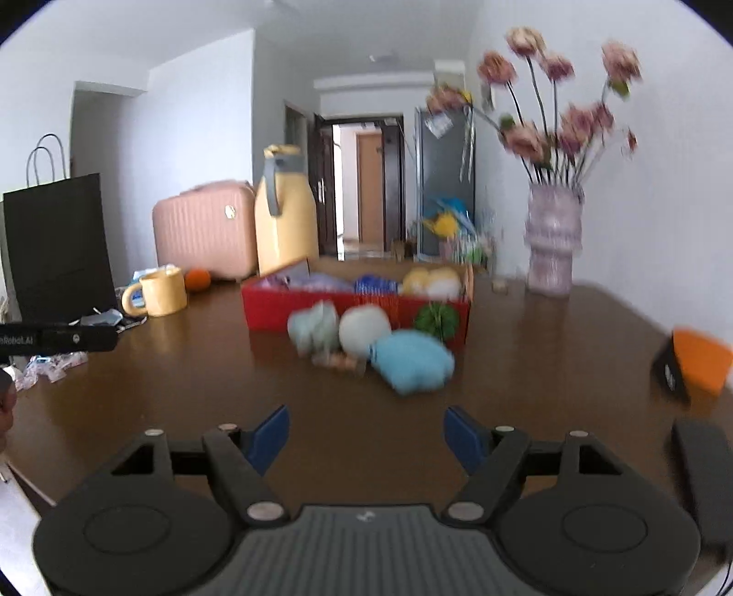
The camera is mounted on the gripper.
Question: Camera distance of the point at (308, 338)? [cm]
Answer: ~40.2 centimeters.

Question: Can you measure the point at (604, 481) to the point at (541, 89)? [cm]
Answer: ~156.1 centimeters.

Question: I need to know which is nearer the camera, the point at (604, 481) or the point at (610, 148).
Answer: The point at (604, 481).

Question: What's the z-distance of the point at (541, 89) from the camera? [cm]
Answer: ~102.0 centimeters.

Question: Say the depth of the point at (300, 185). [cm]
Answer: ~67.9 centimeters.

